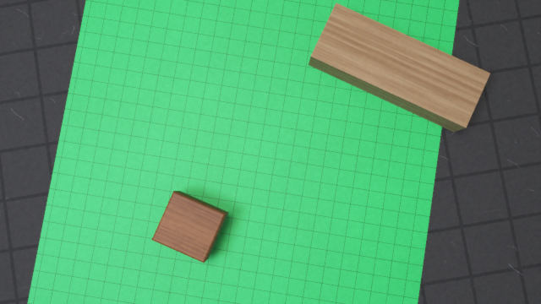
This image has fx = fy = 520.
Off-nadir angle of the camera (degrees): 4 deg
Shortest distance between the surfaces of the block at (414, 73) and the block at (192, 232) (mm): 113 millimetres
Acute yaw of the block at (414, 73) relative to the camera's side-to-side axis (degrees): 25 deg
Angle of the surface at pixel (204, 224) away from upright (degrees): 90 deg
